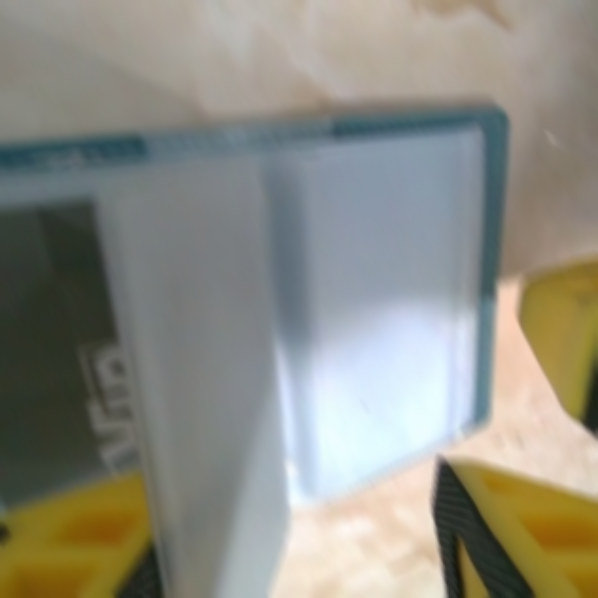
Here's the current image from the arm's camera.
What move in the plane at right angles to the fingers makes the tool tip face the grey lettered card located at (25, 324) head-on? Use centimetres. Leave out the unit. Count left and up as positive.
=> [5.5, 3.1]
